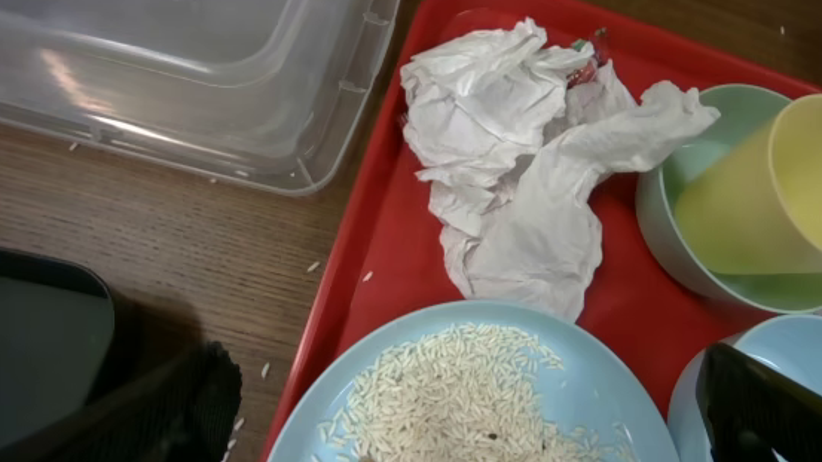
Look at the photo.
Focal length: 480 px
how far forward along the gripper's axis is the plate at <595, 398> relative to the finger tips
Use meters. Roughly is fine. Answer in a sentence.
Answer: That'd be 0.09 m.
In order to align with the plate at <595, 398>, should the arm translate left or right? Answer in a sentence.
Answer: Pretty sure it's right.
I'm the arm. In my wrist camera, how far is the plate at <595, 398> above or below where I'm pointing in meters? Roughly is fine. Answer in a sentence.
Answer: That's 0.12 m down, gripper frame.
